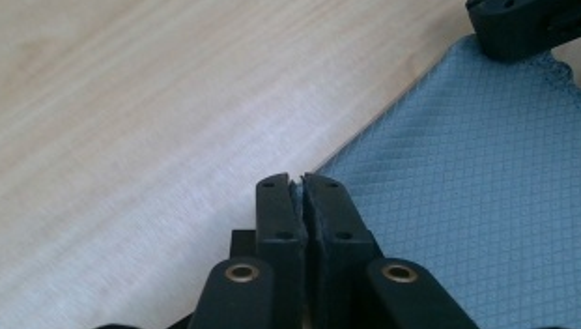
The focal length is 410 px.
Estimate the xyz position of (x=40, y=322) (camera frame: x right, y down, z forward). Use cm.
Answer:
(-6.6, 4.1, 9.9)

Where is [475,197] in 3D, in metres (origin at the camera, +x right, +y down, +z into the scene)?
(0.049, 0.009, 0.113)

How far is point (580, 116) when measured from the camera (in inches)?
5.83

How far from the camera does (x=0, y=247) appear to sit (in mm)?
106

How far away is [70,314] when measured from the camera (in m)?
0.100

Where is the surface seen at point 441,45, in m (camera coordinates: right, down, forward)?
(0.057, -0.045, 0.163)

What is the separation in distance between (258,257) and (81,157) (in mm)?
78

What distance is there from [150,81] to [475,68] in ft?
0.382

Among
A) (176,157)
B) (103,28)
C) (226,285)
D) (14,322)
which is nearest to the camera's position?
(226,285)

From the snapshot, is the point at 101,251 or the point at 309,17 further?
the point at 309,17

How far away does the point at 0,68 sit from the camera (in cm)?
13.5

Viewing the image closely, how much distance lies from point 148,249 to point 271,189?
43mm

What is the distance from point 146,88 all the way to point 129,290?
0.227 feet

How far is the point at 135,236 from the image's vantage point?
0.370ft

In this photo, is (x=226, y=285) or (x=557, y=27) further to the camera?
(x=557, y=27)

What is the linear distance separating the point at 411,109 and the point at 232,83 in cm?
6.1

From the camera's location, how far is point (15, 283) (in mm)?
102

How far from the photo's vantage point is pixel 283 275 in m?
0.076

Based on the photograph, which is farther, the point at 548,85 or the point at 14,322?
the point at 548,85

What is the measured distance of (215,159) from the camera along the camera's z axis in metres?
0.128

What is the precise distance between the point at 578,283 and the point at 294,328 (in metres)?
0.076

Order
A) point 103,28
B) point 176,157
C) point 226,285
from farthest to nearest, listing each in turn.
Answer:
point 103,28
point 176,157
point 226,285

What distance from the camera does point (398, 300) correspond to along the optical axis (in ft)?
0.210
